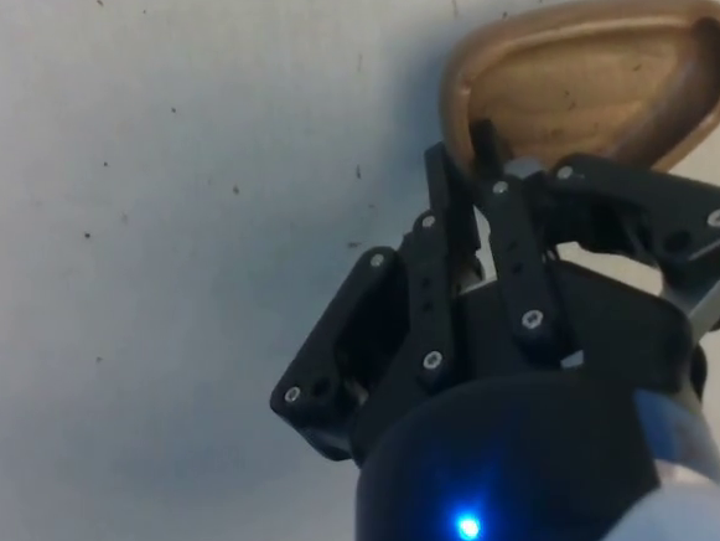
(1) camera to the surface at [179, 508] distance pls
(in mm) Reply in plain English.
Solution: 418 millimetres.
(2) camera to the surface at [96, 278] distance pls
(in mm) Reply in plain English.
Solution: 331 millimetres.
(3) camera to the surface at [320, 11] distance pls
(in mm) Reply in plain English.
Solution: 261 millimetres.
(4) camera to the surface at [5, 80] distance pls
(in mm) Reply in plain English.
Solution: 280 millimetres.
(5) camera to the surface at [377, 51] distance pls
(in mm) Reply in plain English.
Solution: 267 millimetres.
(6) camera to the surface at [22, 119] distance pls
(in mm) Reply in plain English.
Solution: 289 millimetres.
